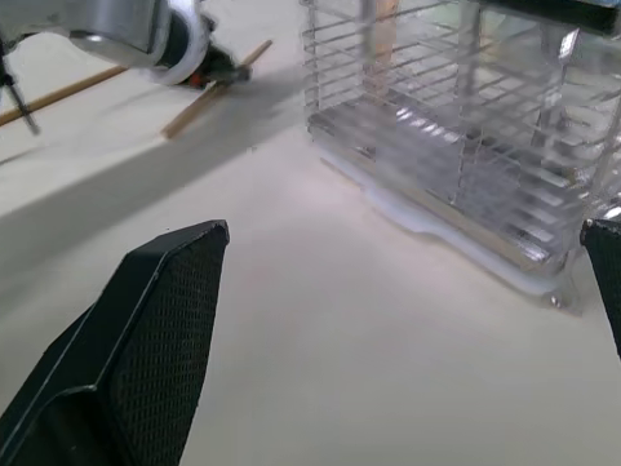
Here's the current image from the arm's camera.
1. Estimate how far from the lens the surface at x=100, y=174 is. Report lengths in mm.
373
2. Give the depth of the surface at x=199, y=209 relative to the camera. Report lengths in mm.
333
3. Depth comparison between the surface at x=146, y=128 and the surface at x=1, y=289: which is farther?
surface at x=146, y=128
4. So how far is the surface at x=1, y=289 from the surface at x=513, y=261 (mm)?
273
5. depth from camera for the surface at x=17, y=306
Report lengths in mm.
268
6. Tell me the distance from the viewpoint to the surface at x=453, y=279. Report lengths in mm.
270
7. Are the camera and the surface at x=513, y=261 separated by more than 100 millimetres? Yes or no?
Yes
